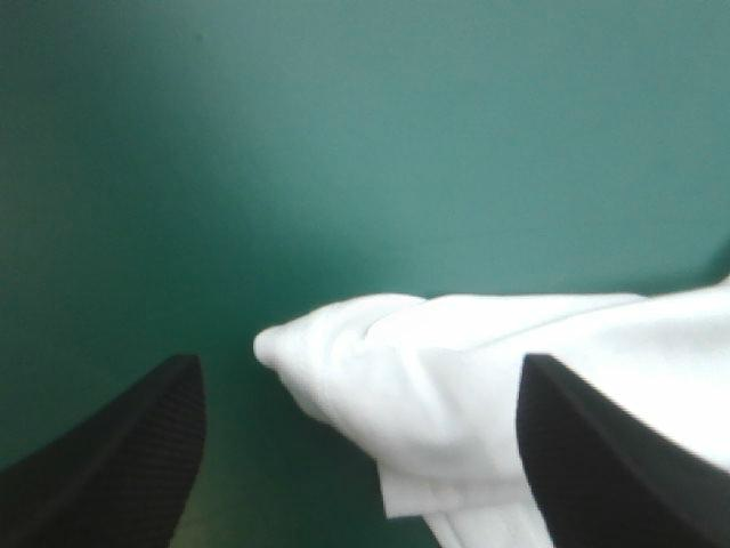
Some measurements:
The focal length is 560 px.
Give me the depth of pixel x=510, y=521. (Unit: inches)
Around 6.3 in.
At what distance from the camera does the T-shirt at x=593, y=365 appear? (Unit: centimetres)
Roughly 17.2 cm.
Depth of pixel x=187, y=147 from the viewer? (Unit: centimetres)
About 17.8 cm.
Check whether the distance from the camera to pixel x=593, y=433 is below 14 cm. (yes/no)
yes
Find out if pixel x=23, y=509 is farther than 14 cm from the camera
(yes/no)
no
